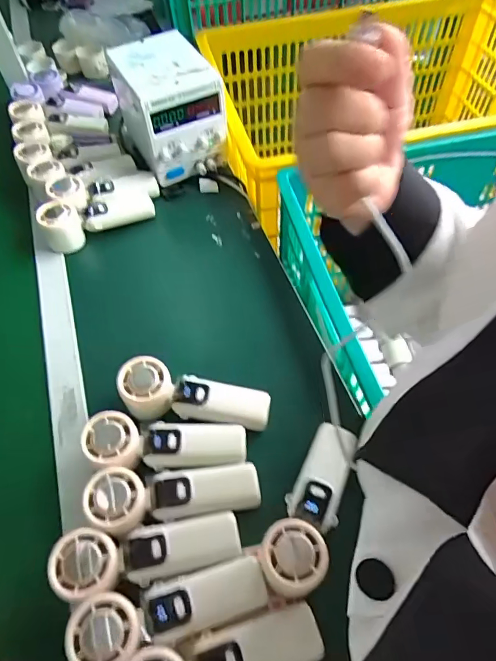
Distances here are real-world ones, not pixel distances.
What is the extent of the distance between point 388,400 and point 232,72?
36.47 inches

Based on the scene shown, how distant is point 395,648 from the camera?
0.170 meters

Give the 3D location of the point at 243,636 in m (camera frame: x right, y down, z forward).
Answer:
(-0.004, 0.258, 0.370)

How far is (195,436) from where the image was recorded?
0.467m

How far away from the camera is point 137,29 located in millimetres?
928

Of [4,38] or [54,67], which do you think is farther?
[54,67]

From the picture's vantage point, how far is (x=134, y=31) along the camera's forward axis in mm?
924

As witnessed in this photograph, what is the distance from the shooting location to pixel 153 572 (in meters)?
0.397

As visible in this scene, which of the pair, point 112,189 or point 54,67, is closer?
point 112,189

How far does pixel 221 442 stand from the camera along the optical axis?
0.468 metres

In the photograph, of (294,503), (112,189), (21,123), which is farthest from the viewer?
(21,123)

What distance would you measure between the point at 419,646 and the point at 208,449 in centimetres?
31.4

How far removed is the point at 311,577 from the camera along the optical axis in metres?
0.369

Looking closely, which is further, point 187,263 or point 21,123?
point 21,123

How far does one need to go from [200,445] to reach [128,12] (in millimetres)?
1000

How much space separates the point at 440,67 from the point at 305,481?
3.600ft

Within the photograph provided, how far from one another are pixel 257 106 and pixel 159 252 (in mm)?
577

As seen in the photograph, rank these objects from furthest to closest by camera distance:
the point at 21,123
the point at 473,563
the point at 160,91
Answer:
the point at 21,123 → the point at 160,91 → the point at 473,563

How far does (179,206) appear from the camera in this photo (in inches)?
27.94

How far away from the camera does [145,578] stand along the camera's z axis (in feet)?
1.296

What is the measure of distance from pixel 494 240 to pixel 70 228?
0.570 m

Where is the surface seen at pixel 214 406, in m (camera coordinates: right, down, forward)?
(-0.037, 0.083, 0.486)

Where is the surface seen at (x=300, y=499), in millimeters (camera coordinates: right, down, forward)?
(51, 163, 422)
